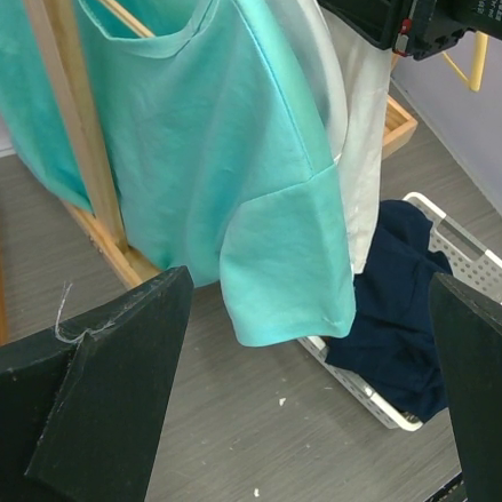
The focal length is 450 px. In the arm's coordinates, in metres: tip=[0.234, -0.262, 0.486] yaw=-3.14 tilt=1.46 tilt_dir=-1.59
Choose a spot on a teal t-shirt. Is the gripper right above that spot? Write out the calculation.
Teal t-shirt: pixel (224, 148)
Spot straight below the gripper: (230, 452)
Gap right in the picture: about -0.041 m
Gap up in the picture: about 0.152 m
Picture right, in the arm's axes = (cos(yaw), sin(yaw)) = (cos(-3.14), sin(-3.14)) = (-1.000, -0.002)
Picture up, in the arm's axes = (-sin(yaw), cos(yaw)) = (0.002, -1.000)
Move = gap right * picture right + gap up * picture up = -0.041 * (-1.000, -0.002) + 0.152 * (0.002, -1.000) = (0.041, -0.152) m
Goal = tip + move = (0.234, -0.262) + (0.041, -0.152) = (0.275, -0.414) m
Distance to move = sqrt(0.041^2 + (-0.152)^2) = 0.157 m
Lined up (within 0.02 m)? 0.157 >= 0.02, so no
